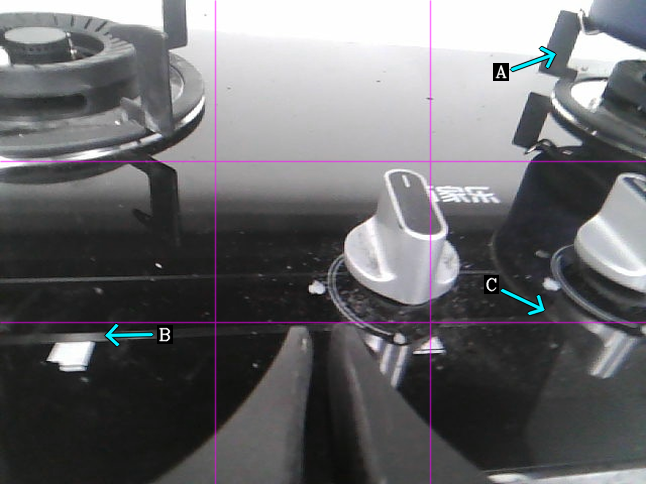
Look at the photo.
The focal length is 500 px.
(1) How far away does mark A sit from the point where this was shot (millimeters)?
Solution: 405
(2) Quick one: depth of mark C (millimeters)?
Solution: 196
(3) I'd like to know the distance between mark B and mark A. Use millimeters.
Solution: 391
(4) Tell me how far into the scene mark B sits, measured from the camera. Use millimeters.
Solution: 163
